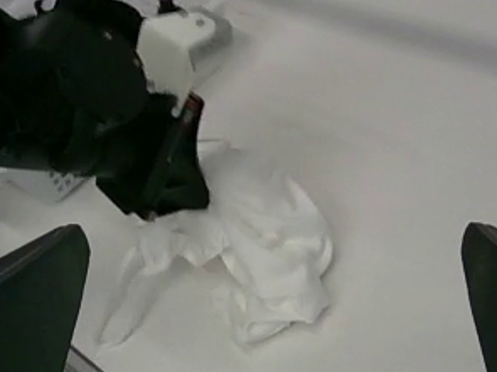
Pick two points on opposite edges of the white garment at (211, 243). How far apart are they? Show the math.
Actual span ≈ 17.6 cm
Edges: (137, 244), (331, 242)
Span in pixels = √((331 − 137)² + (244 − 242)²) = 194 px
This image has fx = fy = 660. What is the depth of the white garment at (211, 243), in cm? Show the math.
Depth = focal length × actual span ÷ span in pixels = 660 × 17.6 ÷ 194 = 59.9 cm
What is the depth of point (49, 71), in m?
0.359
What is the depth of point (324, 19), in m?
0.825
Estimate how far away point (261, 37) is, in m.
0.829
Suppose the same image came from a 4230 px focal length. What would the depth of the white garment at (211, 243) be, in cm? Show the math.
Depth = focal length × actual span ÷ span in pixels = 4230 × 17.6 ÷ 194 = 383.8 cm
